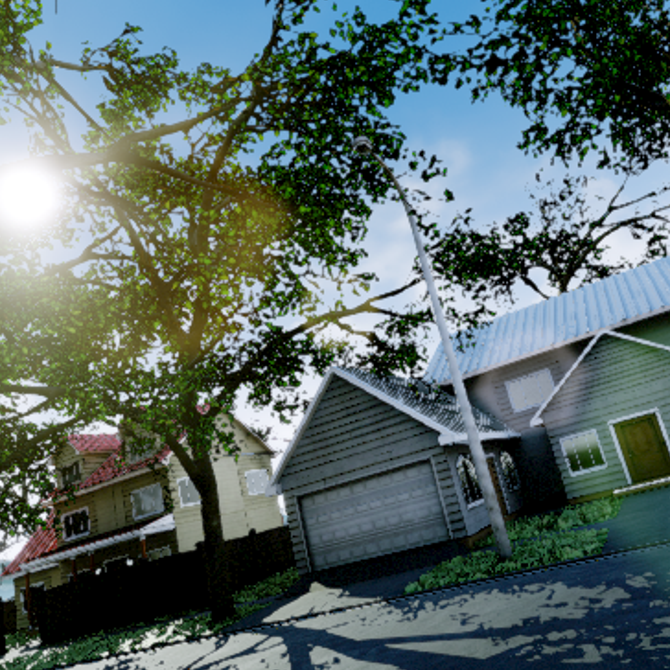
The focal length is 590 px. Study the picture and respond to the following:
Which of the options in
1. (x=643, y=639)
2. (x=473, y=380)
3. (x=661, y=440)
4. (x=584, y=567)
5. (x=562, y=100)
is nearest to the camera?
(x=643, y=639)

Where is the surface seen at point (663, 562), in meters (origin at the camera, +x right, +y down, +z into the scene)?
(5.33, 3.69, 8.81)

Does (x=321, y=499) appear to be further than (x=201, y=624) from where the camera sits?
Yes

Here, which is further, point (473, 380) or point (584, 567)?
point (473, 380)

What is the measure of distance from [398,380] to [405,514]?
625 centimetres

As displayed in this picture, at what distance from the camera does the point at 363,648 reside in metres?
9.12

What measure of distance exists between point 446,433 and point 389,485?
2.66 m

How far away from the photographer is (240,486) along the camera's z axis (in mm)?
33660

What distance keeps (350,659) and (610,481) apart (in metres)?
14.1

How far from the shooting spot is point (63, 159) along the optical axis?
39.5ft

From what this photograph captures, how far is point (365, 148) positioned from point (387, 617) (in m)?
10.2

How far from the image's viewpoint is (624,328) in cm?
2234

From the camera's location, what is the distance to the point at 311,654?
32.2 ft

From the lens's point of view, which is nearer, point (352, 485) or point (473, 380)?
point (352, 485)

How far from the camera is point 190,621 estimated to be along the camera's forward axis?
18.9 m

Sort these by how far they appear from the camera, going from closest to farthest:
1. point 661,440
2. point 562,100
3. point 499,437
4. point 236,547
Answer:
point 562,100
point 661,440
point 499,437
point 236,547

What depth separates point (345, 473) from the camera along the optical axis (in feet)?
62.6

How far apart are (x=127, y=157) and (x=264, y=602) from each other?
1317 centimetres

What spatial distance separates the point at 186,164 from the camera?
19.3m

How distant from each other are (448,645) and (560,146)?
10929 millimetres

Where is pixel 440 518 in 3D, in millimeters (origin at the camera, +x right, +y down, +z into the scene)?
(3264, 5506, 17322)

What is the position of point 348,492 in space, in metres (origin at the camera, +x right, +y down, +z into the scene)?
(0.58, 5.09, 19.07)

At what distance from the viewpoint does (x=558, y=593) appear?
348 inches
